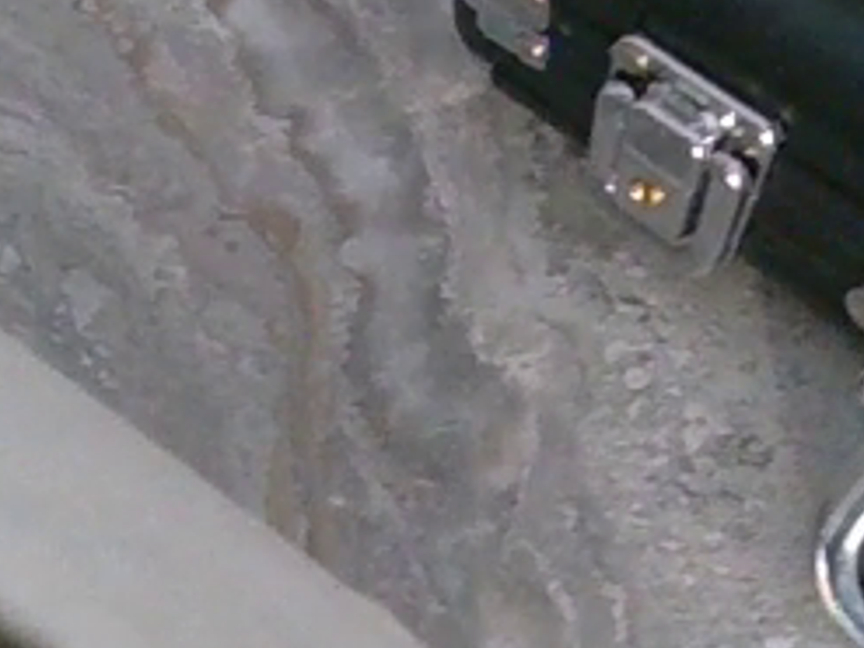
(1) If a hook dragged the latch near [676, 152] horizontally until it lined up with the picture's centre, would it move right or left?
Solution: left
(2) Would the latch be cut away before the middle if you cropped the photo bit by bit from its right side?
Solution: yes
